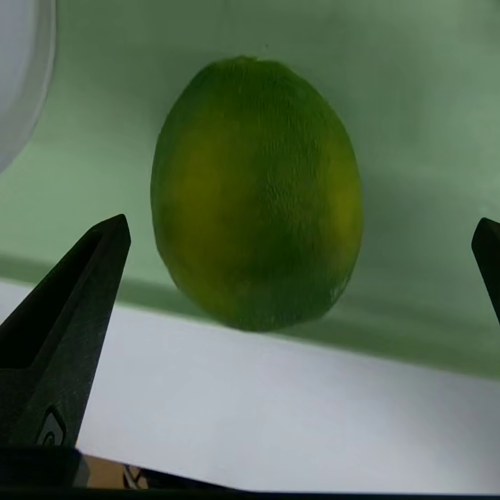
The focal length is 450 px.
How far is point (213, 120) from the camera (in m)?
0.112
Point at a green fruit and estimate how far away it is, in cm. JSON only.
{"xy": [255, 171], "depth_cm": 11.2}
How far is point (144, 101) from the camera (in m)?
0.165
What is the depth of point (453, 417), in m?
0.218
